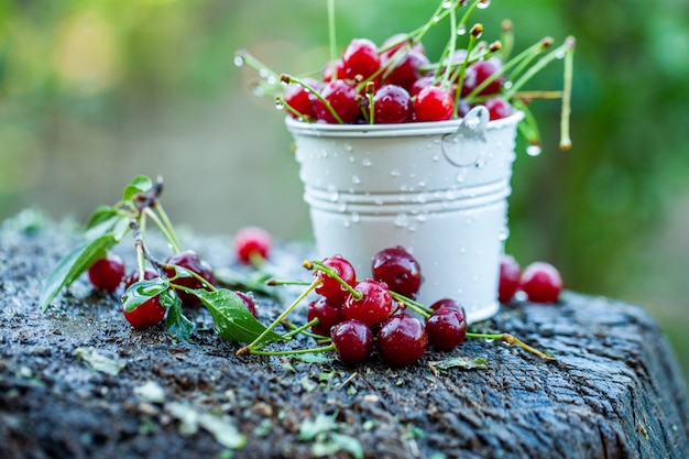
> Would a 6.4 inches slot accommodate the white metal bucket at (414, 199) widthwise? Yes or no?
Yes.
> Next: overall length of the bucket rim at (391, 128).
3.9 inches.
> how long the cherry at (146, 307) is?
0.9 inches.
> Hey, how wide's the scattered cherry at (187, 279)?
0.9 inches.
